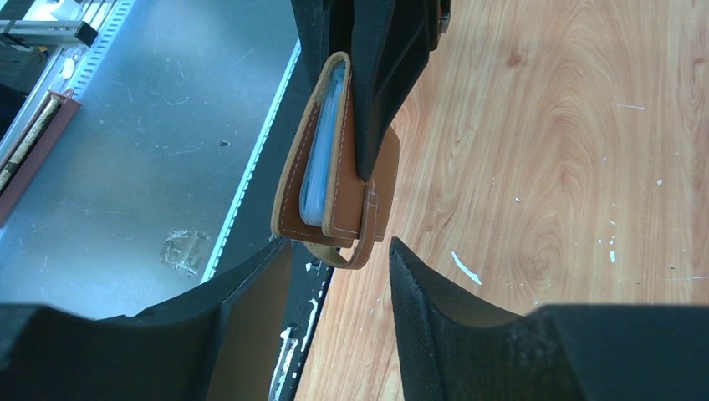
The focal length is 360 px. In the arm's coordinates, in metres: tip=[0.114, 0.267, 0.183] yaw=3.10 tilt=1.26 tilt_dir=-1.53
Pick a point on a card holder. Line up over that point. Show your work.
Card holder: pixel (353, 219)
Where the gripper would land: (336, 245)
Offset right in the image ≈ 0.004 m
Offset up in the image ≈ 0.014 m
Image right, in the arm's axes = (cos(yaw), sin(yaw)) = (cos(3.10), sin(3.10)) = (-0.999, 0.042)
Image up, in the arm's axes = (-sin(yaw), cos(yaw)) = (-0.042, -0.999)
Move = offset right × image right + offset up × image up = 0.004 × (-0.999, 0.042) + 0.014 × (-0.042, -0.999) = (-0.005, -0.014) m
Goal = tip + move = (0.114, 0.267) + (-0.005, -0.014) = (0.109, 0.253) m
Distance to move = √((-0.005)² + (-0.014)²) = 0.015 m
Already lined up (within 0.02 m)? 0.015 < 0.02, so yes
